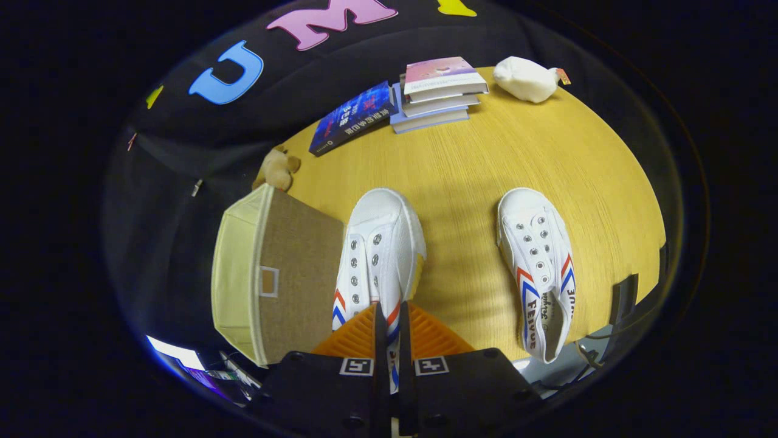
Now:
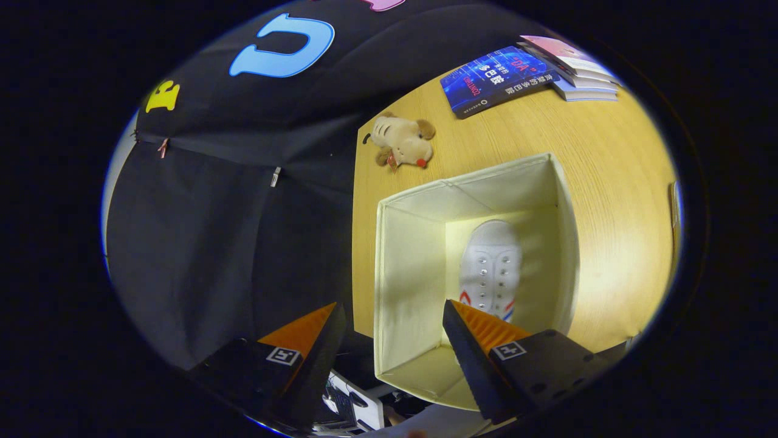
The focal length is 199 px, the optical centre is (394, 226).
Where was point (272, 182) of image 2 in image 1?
[193, 193]
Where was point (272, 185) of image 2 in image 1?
[193, 195]
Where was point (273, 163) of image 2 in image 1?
[198, 175]
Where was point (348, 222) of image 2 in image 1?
hidden
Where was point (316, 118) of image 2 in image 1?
[235, 142]
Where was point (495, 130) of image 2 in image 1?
[330, 167]
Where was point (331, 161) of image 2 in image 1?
[241, 181]
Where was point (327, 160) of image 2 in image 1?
[239, 180]
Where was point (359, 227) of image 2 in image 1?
hidden
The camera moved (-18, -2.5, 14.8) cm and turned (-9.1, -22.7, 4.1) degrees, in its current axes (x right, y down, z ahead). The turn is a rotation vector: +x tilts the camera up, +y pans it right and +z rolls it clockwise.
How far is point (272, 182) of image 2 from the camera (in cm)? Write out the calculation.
In image 1: (193, 193)
Lens distortion: too large to triangulate
Estimated depth ≈ 81.4 cm
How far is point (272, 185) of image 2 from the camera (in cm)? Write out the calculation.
In image 1: (193, 195)
Lens distortion: too large to triangulate
Estimated depth ≈ 81.2 cm
